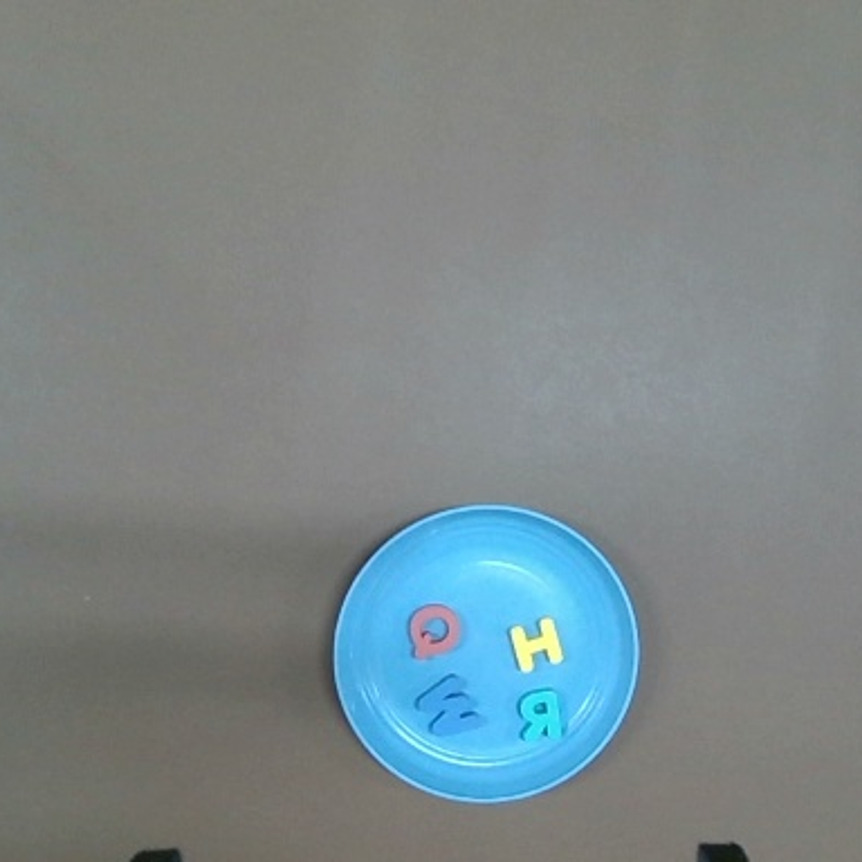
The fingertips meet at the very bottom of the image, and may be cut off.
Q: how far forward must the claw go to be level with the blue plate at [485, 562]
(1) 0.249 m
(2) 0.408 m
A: 2
